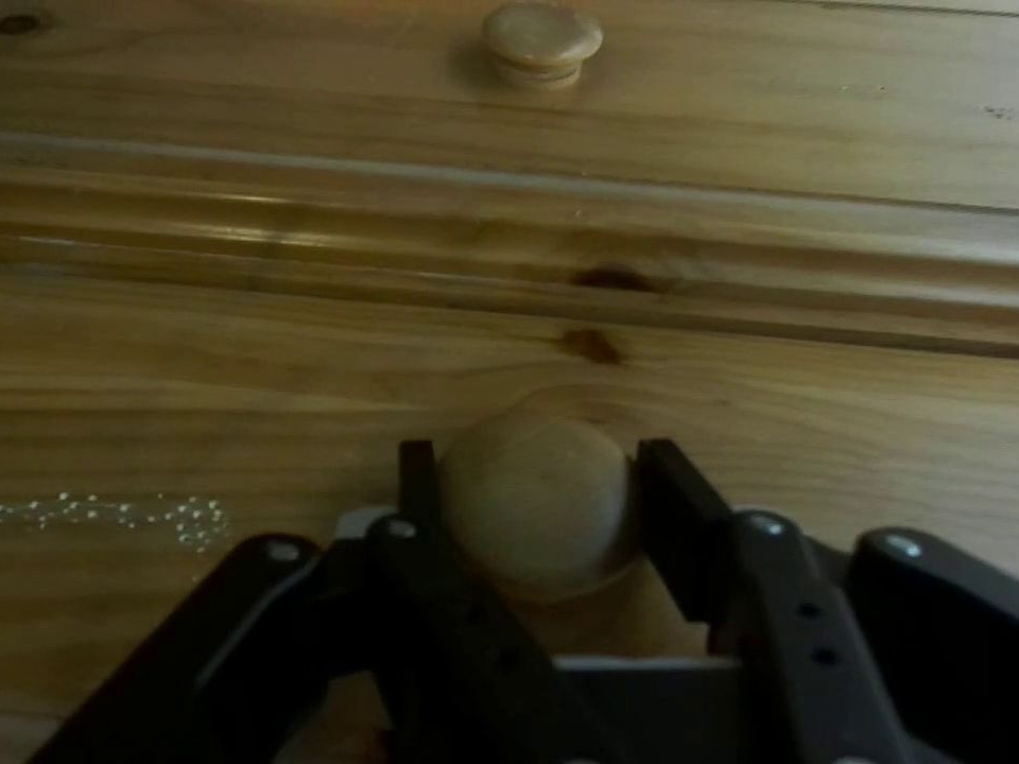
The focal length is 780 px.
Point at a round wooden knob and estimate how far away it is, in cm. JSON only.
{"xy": [539, 38], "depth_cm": 29.3}
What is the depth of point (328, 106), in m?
0.29
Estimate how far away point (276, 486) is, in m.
0.18
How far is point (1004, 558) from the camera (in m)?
0.17
